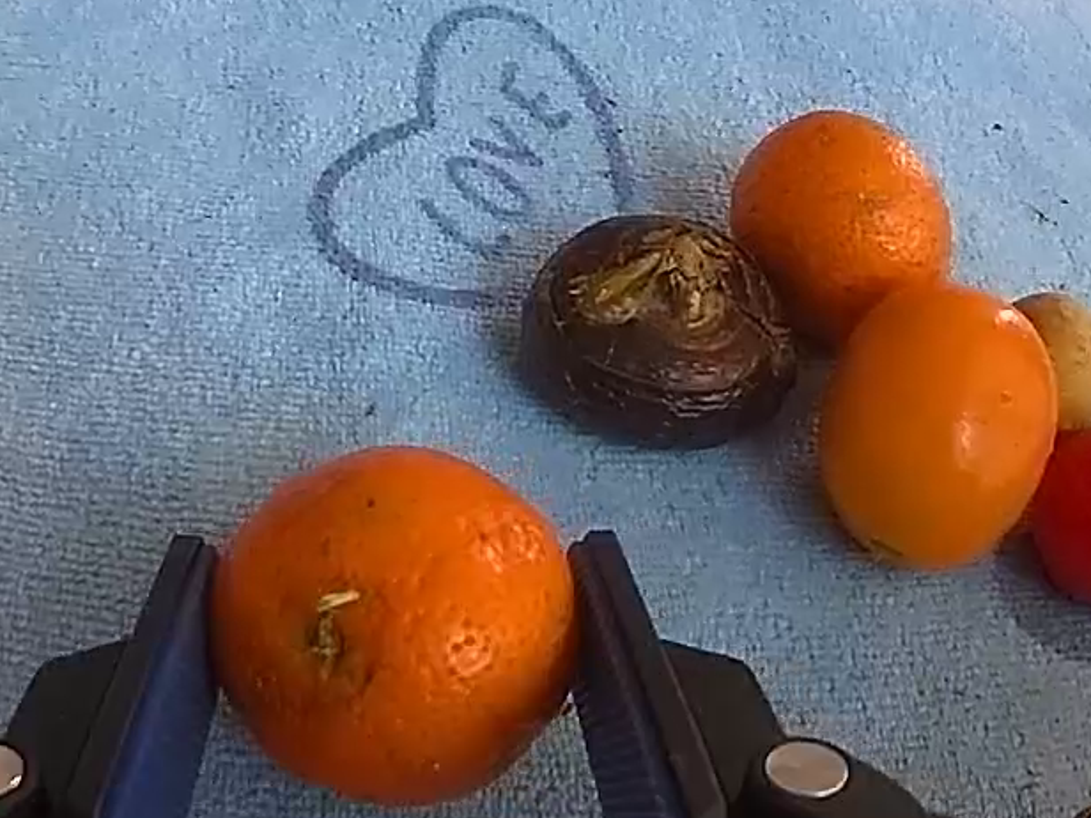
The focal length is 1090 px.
Q1. relative to the large orange located at (388, 615), is the dark brown fruit located at (654, 326) left or right in the picture?
A1. right

Q2. Which way does the dark brown fruit located at (654, 326) need to move relative to the camera to reach the large orange located at (388, 615), farther or closer?
A2. closer

Q3. Is the dark brown fruit located at (654, 326) more than 0.02 m wide? (Y/N)
A3. Y

Q4. Is the large orange located at (388, 615) too wide to grasp if the fingers open to 0.08 m? (Y/N)
A4. N

Q5. Which direction in the image, down or up, should the dark brown fruit located at (654, 326) be moved toward the large orange located at (388, 615)?
A5. down

